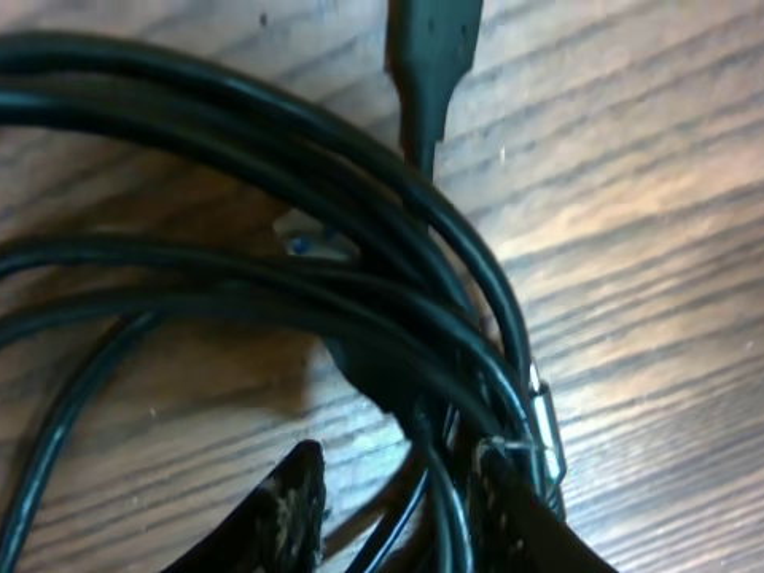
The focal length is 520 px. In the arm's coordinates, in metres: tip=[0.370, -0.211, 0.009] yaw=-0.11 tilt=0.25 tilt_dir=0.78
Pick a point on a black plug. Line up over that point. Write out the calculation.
Black plug: at (425, 37)
Spot straight below the gripper: (388, 426)
Offset right in the image ~ 0.005 m
Offset up in the image ~ 0.075 m
Image right, in the arm's axes = (cos(yaw), sin(yaw)) = (cos(-0.11), sin(-0.11)) = (0.994, -0.110)
Image up, in the arm's axes = (-sin(yaw), cos(yaw)) = (0.110, 0.994)
Move = offset right * image right + offset up * image up = 0.005 * (0.994, -0.110) + 0.075 * (0.110, 0.994) = (0.013, 0.074) m
Goal = tip + move = (0.370, -0.211) + (0.013, 0.074) = (0.383, -0.137) m
Distance to move = sqrt(0.013**2 + 0.074**2) = 0.075 m
Lined up to begin with (within 0.02 m)? 0.075 >= 0.02, so no
